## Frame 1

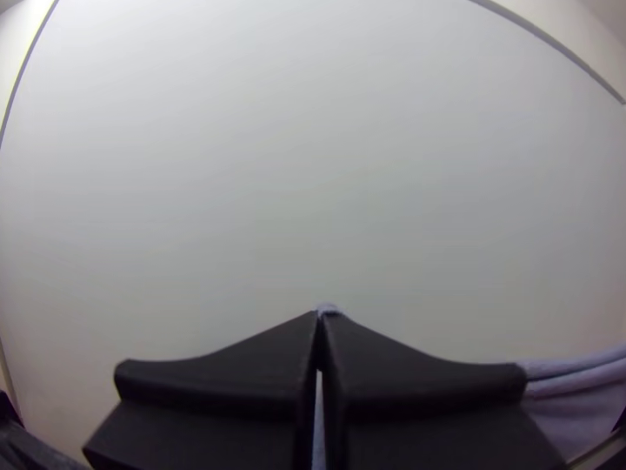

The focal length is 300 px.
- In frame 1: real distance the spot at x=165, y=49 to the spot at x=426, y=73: 33.5 cm
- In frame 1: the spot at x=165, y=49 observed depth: 29.7 cm
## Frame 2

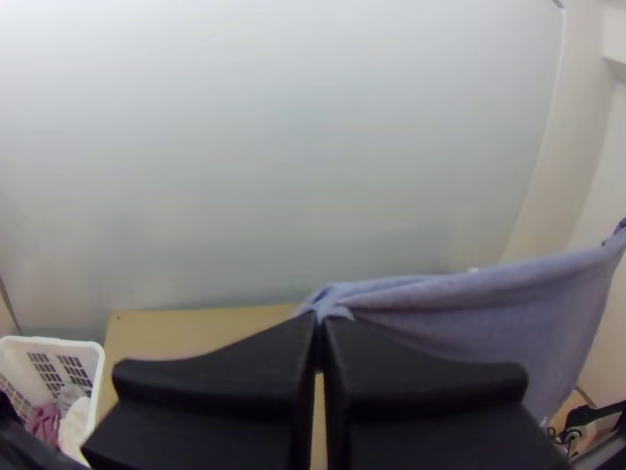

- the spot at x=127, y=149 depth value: 50.7 cm
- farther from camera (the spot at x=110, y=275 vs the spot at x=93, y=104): The spot at x=110, y=275
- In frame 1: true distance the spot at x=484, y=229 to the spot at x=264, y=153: 25.9 cm
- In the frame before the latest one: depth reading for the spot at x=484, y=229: 30.8 cm
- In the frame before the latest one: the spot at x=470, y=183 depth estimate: 31.2 cm
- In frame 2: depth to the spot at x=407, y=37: 56.4 cm
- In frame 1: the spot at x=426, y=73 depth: 32.4 cm
